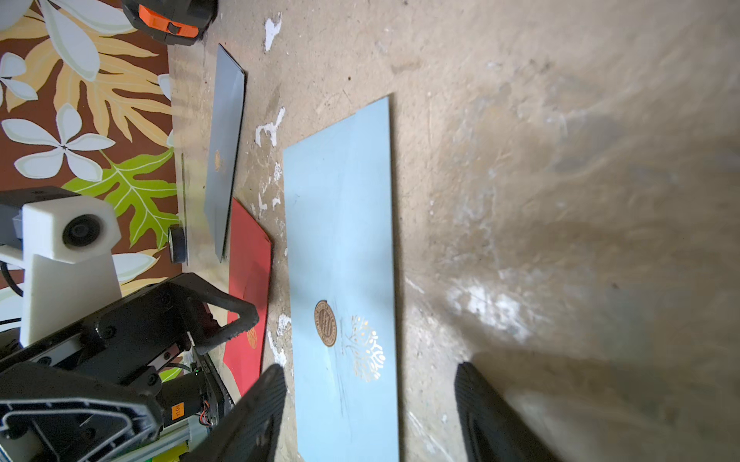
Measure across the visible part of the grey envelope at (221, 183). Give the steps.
Real span: about 22.5 cm
Edges: (215, 253), (232, 58)
Apparent span = sqrt((232 - 215)^2 + (253 - 58)^2) = 196 px
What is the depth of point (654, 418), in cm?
6.2
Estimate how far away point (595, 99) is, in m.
0.066
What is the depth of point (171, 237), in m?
0.571
